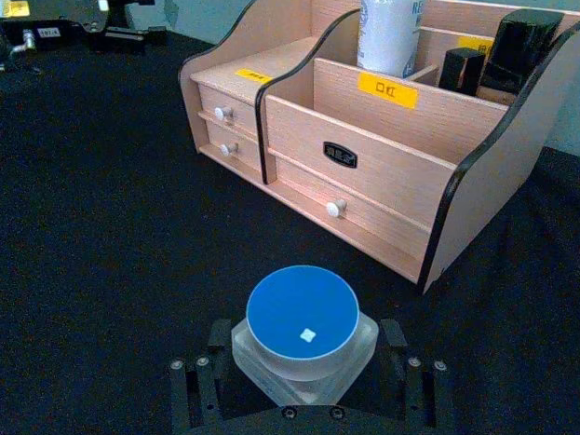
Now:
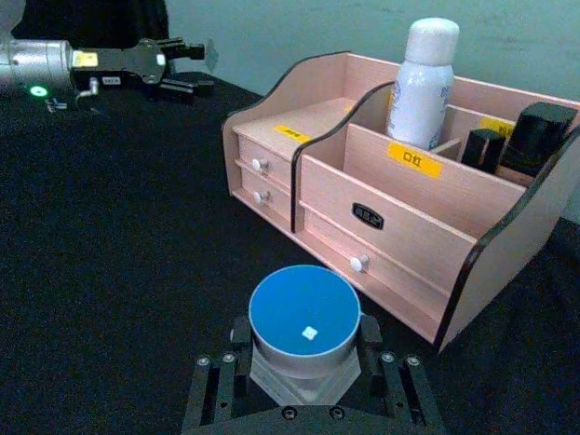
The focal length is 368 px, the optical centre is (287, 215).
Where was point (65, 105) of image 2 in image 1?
[2, 66]
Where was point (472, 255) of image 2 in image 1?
[452, 183]
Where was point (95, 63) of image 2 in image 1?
[26, 12]
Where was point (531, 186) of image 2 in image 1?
[514, 104]
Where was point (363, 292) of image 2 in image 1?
[341, 237]
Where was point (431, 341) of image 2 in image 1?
[415, 282]
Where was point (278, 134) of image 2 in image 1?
[241, 78]
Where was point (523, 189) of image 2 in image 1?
[506, 107]
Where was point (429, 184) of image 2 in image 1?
[405, 115]
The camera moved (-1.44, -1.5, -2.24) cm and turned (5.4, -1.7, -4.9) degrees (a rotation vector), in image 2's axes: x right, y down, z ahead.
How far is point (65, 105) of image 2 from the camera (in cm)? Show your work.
In image 1: (2, 66)
Lens distortion: small
Without the rotation = (2, 66) rotated by (-5.4, 1.7, 4.9) degrees = (40, 86)
Disparity in x = 40 - 65 = -25 px
Pixels from centre = 40 - 287 = -247 px
Depth = (focal length * move right - pixels from centre * move ahead) / disparity = (368 * (-1.44) - (-247) * (-2.24)) / (-25) = (-529.92 - 553.28) / (-25) = -1083.2 / (-25) = 43.3 cm
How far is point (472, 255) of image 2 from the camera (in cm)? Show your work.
In image 1: (452, 183)
Lens distortion: small
Without the rotation = (452, 183) rotated by (-5.4, 1.7, 4.9) degrees = (466, 232)
Disparity in y = 232 - 255 = -23 px
Pixels from centre = 232 - 215 = 17 px
Depth = (focal length * move down - pixels from centre * move ahead) / disparity = (368 * (-1.5) - 17 * (-2.24)) / (-23) = (-552 - (-38.08)) / (-23) = -513.92 / (-23) = 22.3 cm
